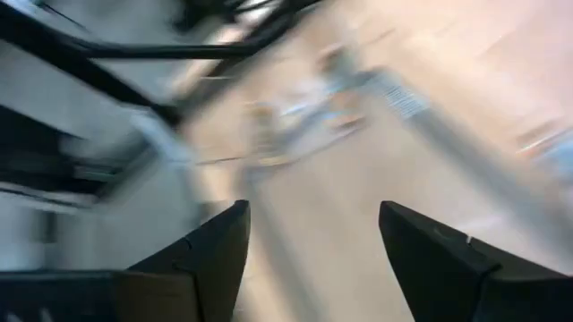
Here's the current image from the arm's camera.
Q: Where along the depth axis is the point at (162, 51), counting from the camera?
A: 0.499m
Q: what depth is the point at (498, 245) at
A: 0.290m
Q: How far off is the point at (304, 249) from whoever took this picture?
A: 0.389m
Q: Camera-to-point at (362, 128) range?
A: 0.416m
